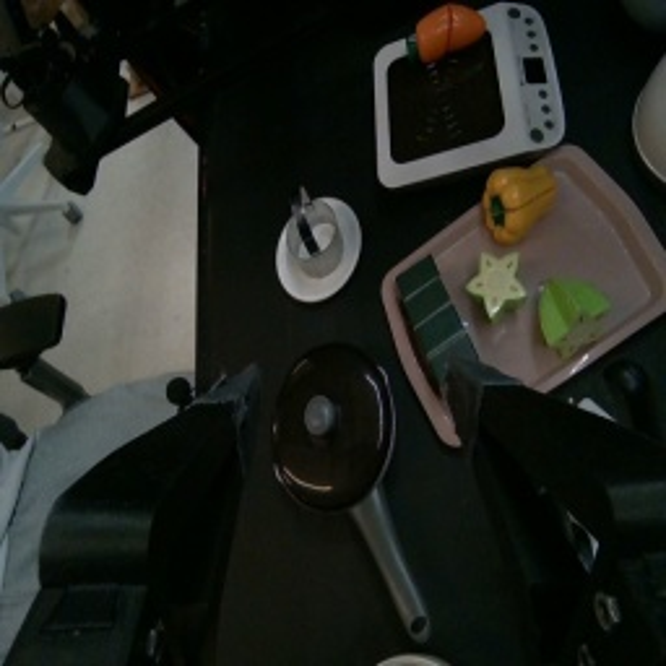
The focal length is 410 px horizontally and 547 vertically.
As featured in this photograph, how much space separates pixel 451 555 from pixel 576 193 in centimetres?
28.8

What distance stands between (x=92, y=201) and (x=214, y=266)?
54.99 inches

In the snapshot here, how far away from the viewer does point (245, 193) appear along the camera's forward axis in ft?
1.764

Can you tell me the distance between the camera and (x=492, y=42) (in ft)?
1.472

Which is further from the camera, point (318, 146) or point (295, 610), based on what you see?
point (318, 146)

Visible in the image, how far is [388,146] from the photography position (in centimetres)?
46.1

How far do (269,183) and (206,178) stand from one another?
0.104 metres

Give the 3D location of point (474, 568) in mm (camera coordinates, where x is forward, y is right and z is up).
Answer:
(332, 116, -144)

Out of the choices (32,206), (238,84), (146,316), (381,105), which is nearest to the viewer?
(381,105)

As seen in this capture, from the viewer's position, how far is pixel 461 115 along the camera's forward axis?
44.0 cm

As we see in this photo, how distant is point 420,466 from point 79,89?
21.06 inches

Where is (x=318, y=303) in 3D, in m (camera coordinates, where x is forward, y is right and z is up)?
(0.450, -0.015, 0.026)

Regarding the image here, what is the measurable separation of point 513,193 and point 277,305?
0.259 metres

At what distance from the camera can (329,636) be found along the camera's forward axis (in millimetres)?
354

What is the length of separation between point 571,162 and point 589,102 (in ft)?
0.229

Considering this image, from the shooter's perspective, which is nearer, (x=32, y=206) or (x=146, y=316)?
(x=146, y=316)

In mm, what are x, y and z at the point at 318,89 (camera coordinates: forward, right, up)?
(555, -19, 250)

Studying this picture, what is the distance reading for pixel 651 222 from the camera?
37.2 cm

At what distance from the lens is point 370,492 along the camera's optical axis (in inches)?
13.81

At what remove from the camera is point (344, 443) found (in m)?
0.364

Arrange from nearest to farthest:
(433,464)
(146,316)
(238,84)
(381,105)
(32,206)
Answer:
1. (433,464)
2. (381,105)
3. (238,84)
4. (146,316)
5. (32,206)

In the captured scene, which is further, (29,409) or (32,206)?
(32,206)

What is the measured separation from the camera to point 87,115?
527mm
